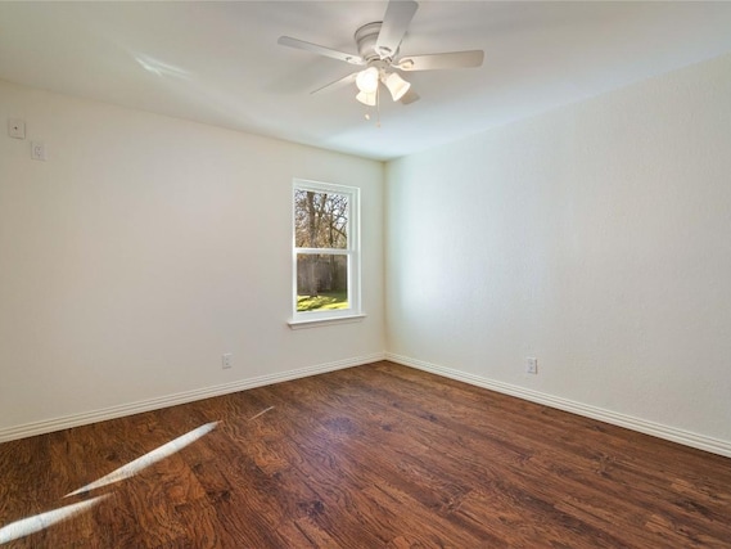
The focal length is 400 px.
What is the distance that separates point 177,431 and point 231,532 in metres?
1.23

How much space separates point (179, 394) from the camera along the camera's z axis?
3227mm

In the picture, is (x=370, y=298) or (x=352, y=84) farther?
(x=370, y=298)

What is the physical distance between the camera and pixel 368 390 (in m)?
3.58

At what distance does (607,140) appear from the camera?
282cm

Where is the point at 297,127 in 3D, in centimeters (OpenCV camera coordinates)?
(-59, -126, 343)

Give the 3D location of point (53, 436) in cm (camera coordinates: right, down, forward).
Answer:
(-206, 107, 260)

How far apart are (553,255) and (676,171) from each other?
0.93m

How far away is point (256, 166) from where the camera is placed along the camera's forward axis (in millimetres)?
3640

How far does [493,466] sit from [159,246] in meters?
2.81

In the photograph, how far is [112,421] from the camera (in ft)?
9.43

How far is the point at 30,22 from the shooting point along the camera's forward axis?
1.94 metres

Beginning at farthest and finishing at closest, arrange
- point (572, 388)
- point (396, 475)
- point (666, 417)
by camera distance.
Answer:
1. point (572, 388)
2. point (666, 417)
3. point (396, 475)

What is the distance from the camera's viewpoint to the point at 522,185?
3342mm

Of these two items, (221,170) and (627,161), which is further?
(221,170)

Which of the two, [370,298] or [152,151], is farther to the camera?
[370,298]

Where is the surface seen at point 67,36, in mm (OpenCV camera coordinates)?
(-1550, -1235, 2055)

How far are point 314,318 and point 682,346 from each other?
2983mm

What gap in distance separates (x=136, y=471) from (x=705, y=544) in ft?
8.81

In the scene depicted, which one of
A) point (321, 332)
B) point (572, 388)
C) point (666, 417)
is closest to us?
point (666, 417)

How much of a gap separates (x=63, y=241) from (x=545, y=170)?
3.58m

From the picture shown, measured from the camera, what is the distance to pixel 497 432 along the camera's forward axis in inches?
106

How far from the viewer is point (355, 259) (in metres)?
4.48
